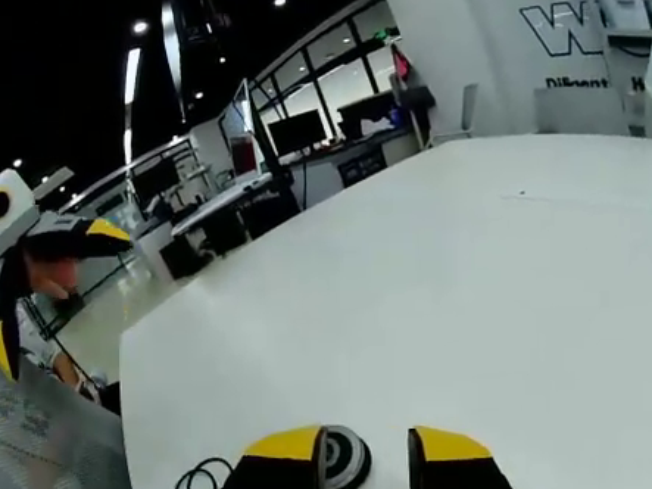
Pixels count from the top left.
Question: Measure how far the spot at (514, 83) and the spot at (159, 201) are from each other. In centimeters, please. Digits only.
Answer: 326.7

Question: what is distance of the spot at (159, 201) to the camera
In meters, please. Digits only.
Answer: 2.960

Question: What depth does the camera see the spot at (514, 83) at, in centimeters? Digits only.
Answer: 143.9

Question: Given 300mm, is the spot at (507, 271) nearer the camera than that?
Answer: yep

